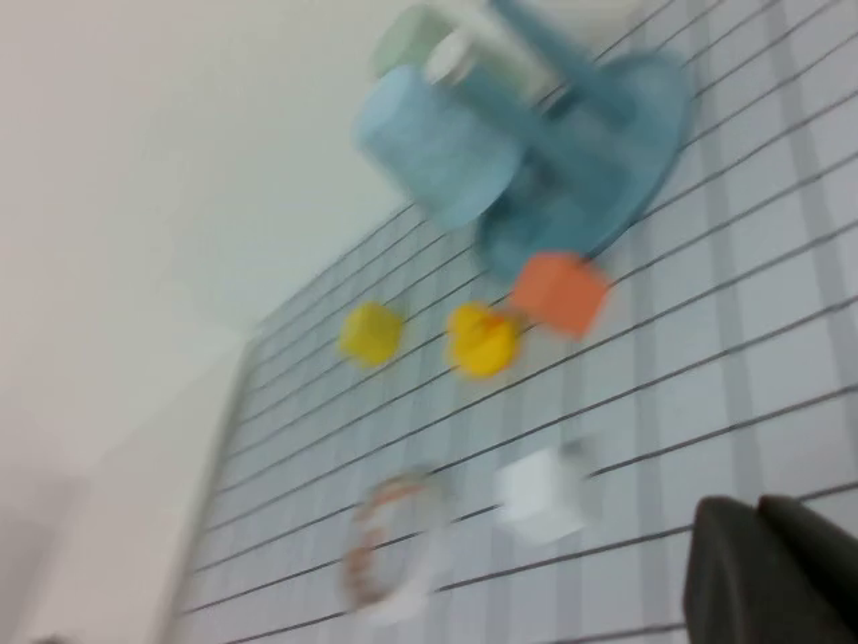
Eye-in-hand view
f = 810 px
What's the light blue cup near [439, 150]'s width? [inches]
about 2.5 inches
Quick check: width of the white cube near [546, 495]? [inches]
about 1.9 inches
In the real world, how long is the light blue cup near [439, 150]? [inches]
about 4.0 inches
